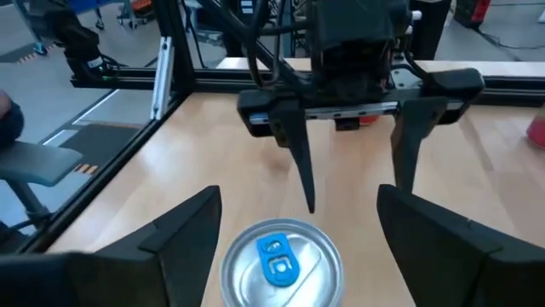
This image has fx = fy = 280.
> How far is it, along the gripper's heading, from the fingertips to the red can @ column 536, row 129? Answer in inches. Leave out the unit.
9.5
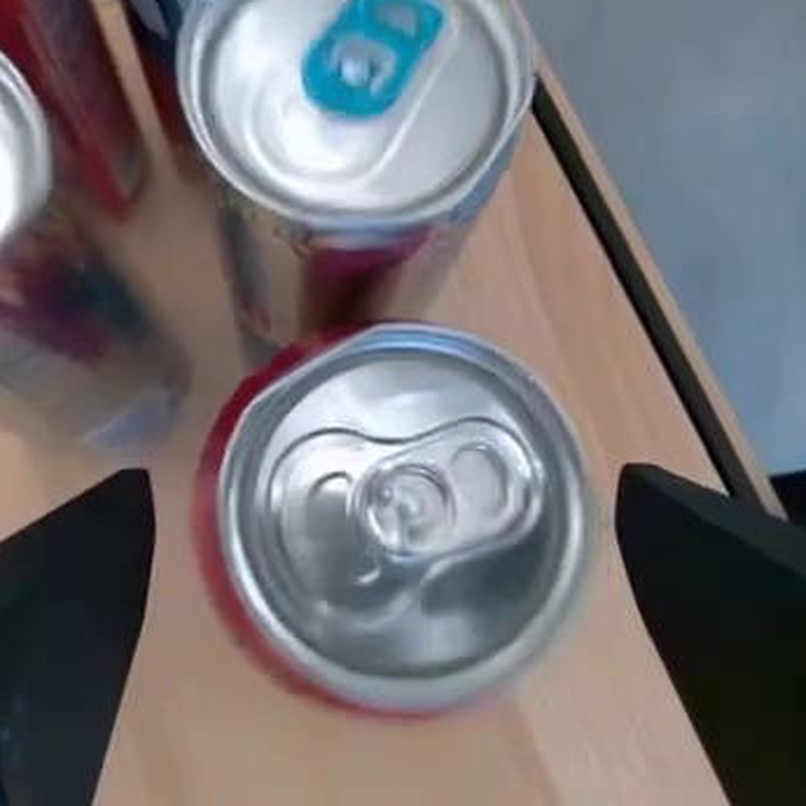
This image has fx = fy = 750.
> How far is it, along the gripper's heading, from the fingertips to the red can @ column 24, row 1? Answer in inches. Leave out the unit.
2.8
